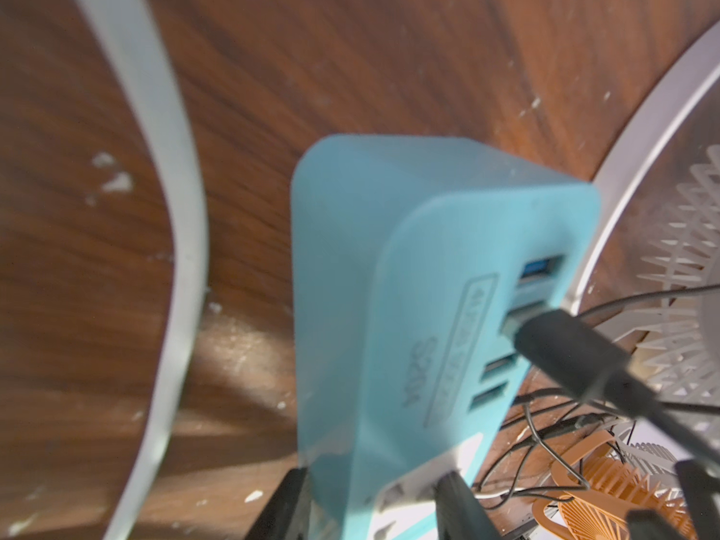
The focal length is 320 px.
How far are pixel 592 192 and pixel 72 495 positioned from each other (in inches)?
4.85

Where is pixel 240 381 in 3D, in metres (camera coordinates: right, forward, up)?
(-0.030, 0.081, -0.026)

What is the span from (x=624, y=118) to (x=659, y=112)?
0.033 ft

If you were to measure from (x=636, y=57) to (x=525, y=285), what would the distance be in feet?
0.31

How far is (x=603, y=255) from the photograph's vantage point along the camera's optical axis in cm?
14.0

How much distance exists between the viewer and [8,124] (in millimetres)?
42

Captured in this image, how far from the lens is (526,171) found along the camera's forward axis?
0.06 m

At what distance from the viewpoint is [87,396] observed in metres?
0.06

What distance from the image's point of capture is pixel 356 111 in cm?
6.4

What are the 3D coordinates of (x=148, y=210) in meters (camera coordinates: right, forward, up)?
(-0.035, 0.055, 0.009)

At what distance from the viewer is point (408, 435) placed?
0.222 ft

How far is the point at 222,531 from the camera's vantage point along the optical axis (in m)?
0.10

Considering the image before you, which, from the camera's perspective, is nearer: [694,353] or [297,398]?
[297,398]

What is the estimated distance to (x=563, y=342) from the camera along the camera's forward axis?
0.200ft

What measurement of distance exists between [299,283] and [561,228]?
5.4 cm

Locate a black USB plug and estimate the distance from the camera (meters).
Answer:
(572, 348), 0.060 meters

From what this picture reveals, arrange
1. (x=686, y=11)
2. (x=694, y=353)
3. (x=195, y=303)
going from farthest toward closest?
(x=694, y=353), (x=686, y=11), (x=195, y=303)

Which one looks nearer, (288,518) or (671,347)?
(288,518)
